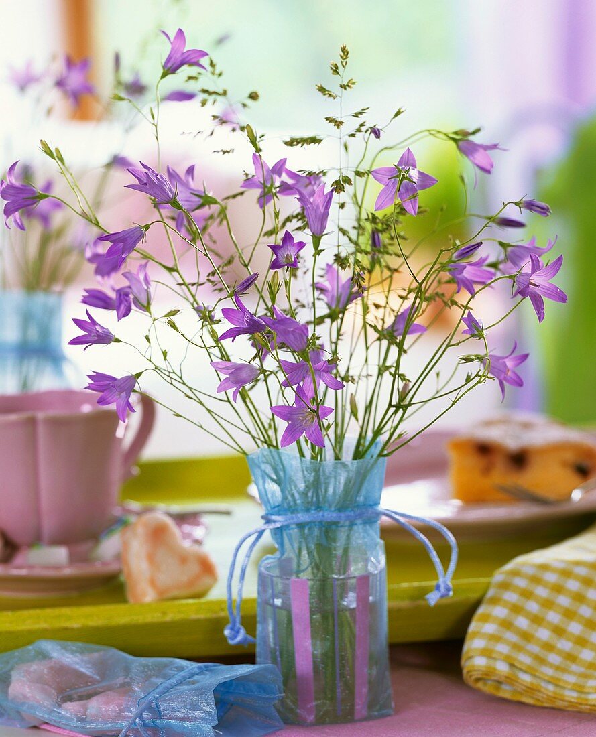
**What's the 3D distance the heart-shaped cookie at column 163, row 561 to the blue cord tie at column 345, row 517?**
Roughly 15.9 centimetres in a straight line.

**Measure the straight-line distance from the glass vase at column 323, row 589 to the purple flower at column 540, row 284.**
Roughly 18.3 centimetres in a straight line.

**depth from camera for the purple flower at column 540, row 284**
69.5 centimetres.

**Of the two, the heart-shaped cookie at column 163, row 561 and the glass vase at column 323, row 589, which one is farther back?**
The more distant is the heart-shaped cookie.

**If you measured straight from the cup handle at column 139, row 436 to the surface at column 376, row 627 with a ruler, what would you get?**
It's about 28.0 centimetres.

**Looking at this photo, is the blue cord tie at column 345, row 517 or the cup handle at column 139, row 436 farther from where the picture was taken?**
The cup handle is the more distant one.

